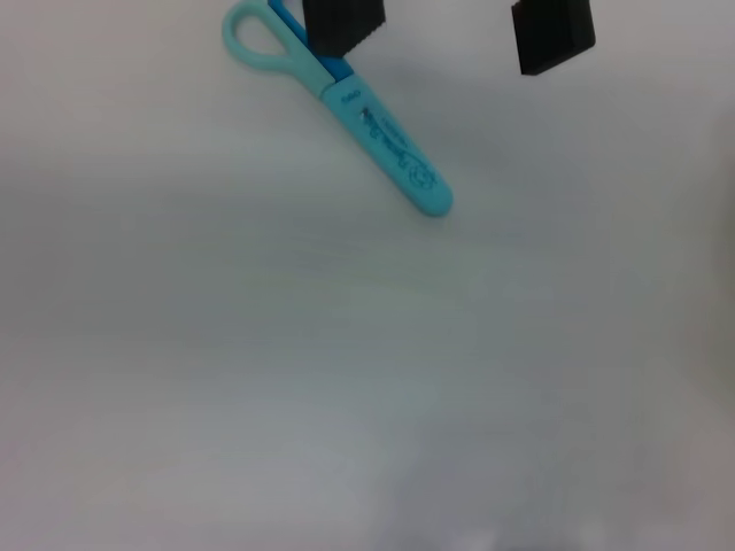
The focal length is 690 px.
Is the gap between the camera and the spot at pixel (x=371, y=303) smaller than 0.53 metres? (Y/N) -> Y.
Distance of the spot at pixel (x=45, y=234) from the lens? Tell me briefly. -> Roughly 0.245 metres.
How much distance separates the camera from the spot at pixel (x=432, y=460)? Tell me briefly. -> The spot at pixel (x=432, y=460) sits about 0.232 metres away.
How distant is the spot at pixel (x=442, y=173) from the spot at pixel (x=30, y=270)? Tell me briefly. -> Best guess: 0.155 metres.
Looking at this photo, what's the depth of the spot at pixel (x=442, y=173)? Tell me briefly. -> Estimated at 0.278 metres.
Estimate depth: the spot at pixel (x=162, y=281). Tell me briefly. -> 0.244 metres, roughly.
